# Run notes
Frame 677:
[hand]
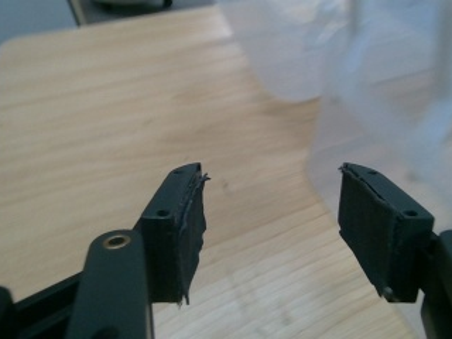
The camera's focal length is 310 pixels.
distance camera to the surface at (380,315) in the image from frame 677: 17.3 cm.
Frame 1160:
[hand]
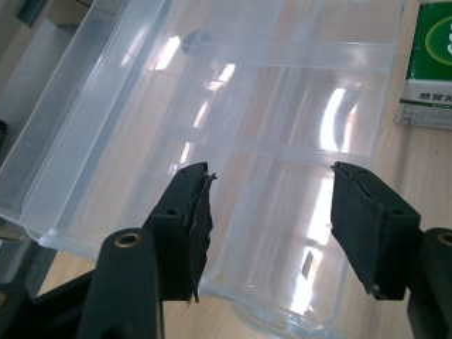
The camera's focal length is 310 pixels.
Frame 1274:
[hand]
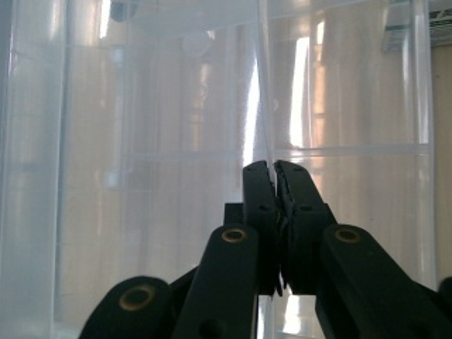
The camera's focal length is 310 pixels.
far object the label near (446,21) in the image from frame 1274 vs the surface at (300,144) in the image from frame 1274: The surface at (300,144) in the image from frame 1274.
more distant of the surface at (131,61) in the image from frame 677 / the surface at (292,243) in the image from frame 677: The surface at (131,61) in the image from frame 677.
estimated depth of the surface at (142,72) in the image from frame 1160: 50.5 cm.
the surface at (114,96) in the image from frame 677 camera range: 30.5 cm.
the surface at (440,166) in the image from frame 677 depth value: 24.3 cm.
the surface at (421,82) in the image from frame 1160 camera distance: 24.8 cm.
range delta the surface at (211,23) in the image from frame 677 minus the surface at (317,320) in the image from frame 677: 22.8 cm.
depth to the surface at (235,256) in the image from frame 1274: 6.7 cm.
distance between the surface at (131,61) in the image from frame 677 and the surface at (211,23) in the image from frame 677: 12.5 cm.
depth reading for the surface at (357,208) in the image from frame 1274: 26.0 cm.
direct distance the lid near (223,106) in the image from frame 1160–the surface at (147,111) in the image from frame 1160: 12.5 cm.
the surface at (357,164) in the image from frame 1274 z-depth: 26.3 cm.
